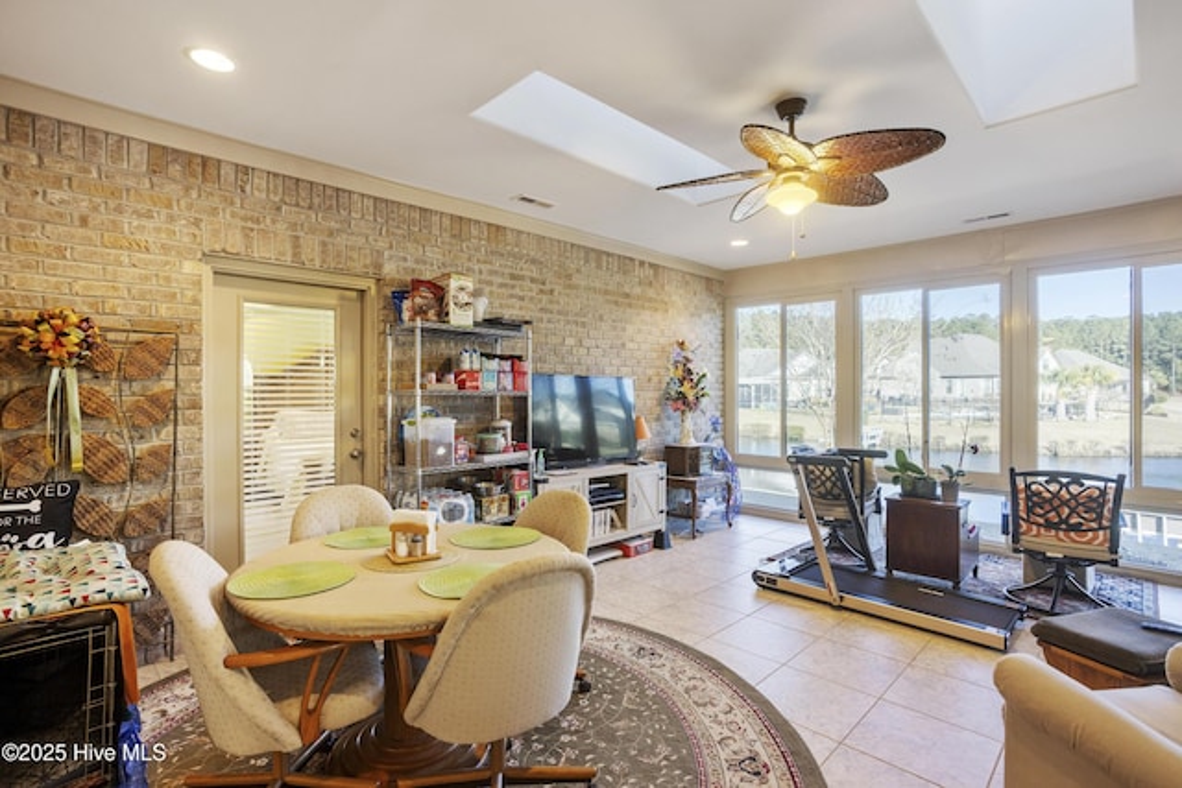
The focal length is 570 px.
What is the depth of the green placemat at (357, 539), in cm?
240.5
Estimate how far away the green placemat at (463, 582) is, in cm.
188.2
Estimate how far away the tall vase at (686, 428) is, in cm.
560.7
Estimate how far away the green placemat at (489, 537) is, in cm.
248.2
